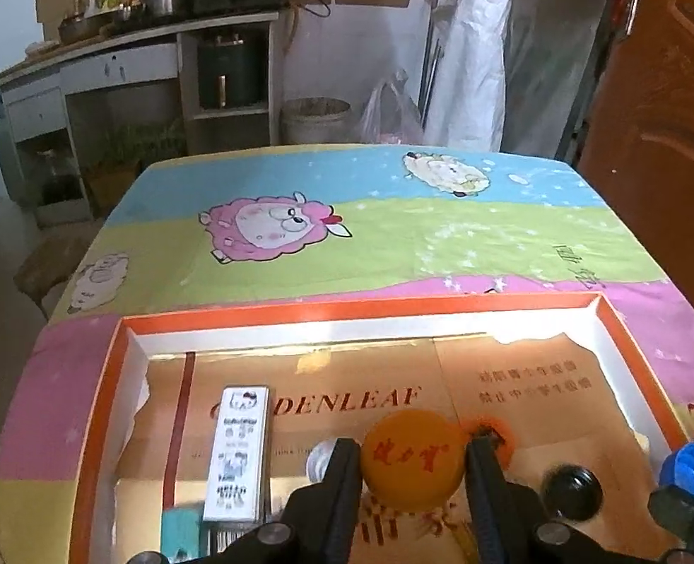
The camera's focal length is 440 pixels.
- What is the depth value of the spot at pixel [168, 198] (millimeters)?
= 411
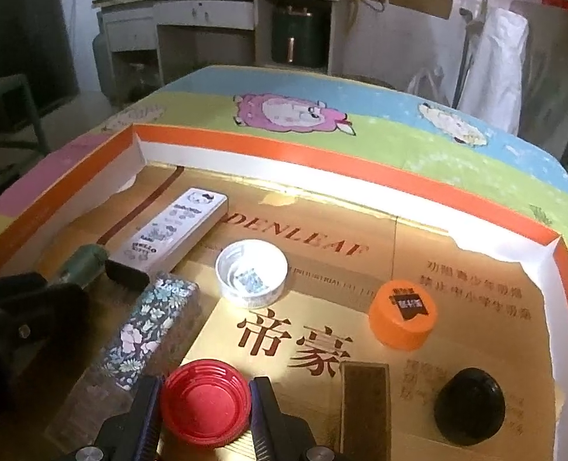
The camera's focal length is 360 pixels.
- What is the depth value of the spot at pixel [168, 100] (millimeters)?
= 369
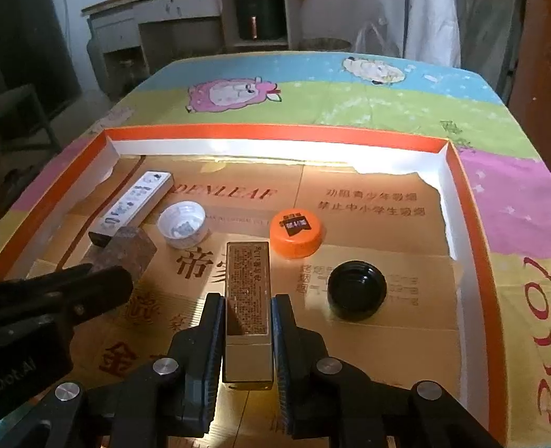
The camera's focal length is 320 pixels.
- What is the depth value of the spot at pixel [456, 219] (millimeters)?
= 186
